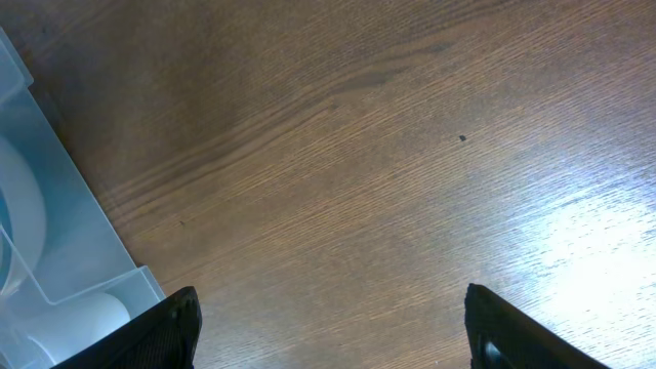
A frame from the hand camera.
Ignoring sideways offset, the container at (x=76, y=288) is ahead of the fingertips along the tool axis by 19 cm.
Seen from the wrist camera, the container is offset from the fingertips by 26 cm left.
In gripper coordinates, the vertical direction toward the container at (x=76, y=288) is down.
